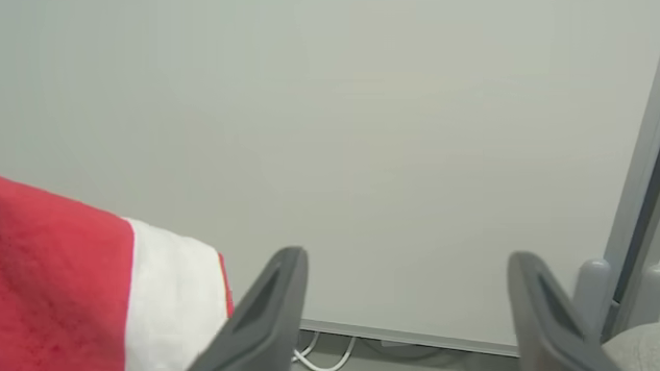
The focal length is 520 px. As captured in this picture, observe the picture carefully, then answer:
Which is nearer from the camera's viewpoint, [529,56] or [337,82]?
[529,56]

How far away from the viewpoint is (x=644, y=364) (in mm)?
323

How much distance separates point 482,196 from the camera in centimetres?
64.0

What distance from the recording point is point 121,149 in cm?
75.0

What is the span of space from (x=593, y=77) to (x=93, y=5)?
600mm

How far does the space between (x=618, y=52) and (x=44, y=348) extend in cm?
58.6

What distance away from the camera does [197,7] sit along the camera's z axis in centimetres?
64.9

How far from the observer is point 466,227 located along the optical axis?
2.174 feet

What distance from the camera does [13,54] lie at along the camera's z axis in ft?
2.422

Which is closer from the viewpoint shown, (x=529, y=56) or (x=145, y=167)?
(x=529, y=56)

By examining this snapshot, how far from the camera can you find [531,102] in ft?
1.916

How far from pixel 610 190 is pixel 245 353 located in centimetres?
62.9

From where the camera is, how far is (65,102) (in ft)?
2.444

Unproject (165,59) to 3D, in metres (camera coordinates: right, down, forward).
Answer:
(-0.200, -0.153, 0.685)

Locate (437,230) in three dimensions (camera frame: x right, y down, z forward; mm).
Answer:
(144, 60, 674)

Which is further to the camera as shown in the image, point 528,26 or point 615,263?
point 615,263

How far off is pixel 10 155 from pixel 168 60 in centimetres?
30.3
